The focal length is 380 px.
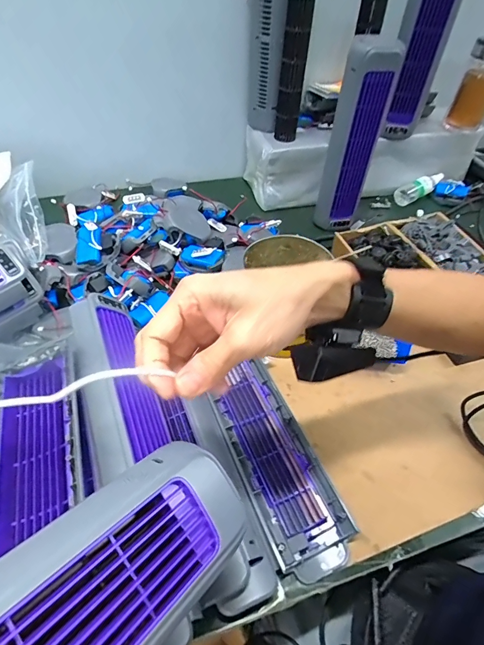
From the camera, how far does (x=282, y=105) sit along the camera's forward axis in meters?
0.711

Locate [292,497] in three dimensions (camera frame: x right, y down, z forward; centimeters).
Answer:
(5.4, 18.7, 40.3)

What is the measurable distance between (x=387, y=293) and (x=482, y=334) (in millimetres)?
103

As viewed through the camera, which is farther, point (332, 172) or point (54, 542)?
point (332, 172)

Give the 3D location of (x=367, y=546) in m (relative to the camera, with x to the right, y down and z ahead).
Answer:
(0.126, 0.226, 0.381)

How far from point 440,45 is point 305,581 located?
0.863 meters

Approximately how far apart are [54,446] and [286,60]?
698mm

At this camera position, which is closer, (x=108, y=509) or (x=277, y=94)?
(x=108, y=509)

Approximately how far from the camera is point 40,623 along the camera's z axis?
0.530 ft

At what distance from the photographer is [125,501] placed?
0.689 ft

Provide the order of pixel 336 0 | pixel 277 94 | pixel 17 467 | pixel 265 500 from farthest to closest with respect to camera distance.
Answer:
1. pixel 336 0
2. pixel 277 94
3. pixel 265 500
4. pixel 17 467

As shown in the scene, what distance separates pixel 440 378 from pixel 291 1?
2.059ft

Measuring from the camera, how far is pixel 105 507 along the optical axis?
20.5cm

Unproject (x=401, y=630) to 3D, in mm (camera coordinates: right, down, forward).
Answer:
(158, 306, 374)

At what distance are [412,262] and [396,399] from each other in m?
0.223

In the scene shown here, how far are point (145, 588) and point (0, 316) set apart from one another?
1.411ft

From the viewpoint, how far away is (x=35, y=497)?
0.304 metres

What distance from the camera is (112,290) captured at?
55.5 centimetres

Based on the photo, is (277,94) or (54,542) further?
(277,94)

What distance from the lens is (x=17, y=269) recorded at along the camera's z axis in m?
0.482

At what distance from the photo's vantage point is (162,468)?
233 mm

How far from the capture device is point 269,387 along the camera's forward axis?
0.479m

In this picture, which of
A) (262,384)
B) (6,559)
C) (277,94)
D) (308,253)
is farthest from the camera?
(277,94)
